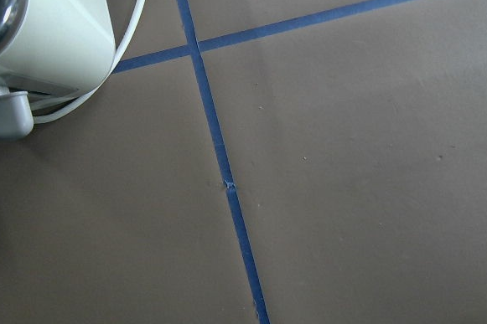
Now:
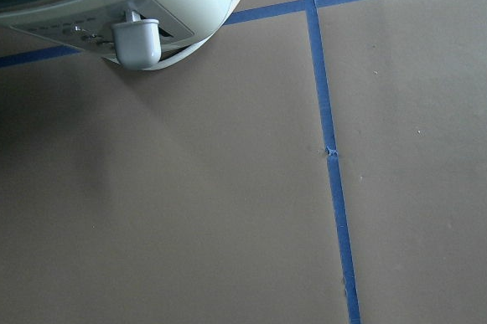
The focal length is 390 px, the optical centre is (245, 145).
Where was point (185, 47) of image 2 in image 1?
[74, 98]
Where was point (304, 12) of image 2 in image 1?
[189, 56]
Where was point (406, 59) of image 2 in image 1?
[286, 93]
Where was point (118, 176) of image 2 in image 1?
[18, 233]
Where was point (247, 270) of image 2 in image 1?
[162, 309]
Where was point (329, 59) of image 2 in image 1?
[218, 99]
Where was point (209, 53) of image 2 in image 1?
[100, 101]
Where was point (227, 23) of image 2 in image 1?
[115, 71]
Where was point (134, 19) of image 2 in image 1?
[0, 93]
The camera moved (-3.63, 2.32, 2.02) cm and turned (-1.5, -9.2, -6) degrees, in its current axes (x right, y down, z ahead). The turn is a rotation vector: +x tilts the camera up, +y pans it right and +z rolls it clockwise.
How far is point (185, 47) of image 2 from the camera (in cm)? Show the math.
In image 1: (74, 98)
Lens distortion: small
Corrected for the turn = (74, 98) rotated by (1.5, 9.2, 6) degrees = (150, 77)
Shift in x = 150 - 185 = -35 px
Pixels from centre = 150 - 245 = -95 px
Depth = (focal length · move right - pixels from centre · move ahead) / shift = (390 · (-3.63) - (-95) · 2.02) / (-35) = (-1415.7 - (-191.9)) / (-35) = -1223.8 / (-35) = 35.0 cm
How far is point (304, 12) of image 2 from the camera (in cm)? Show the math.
In image 1: (189, 56)
Lens distortion: small
Corrected for the turn = (189, 56) rotated by (1.5, 9.2, 6) degrees = (262, 44)
Shift in x = 262 - 304 = -42 px
Pixels from centre = 262 - 245 = 17 px
Depth = (focal length · move right - pixels from centre · move ahead) / shift = (390 · (-3.63) - 17 · 2.02) / (-42) = (-1415.7 - 34.34) / (-42) = -1450.04 / (-42) = 34.5 cm
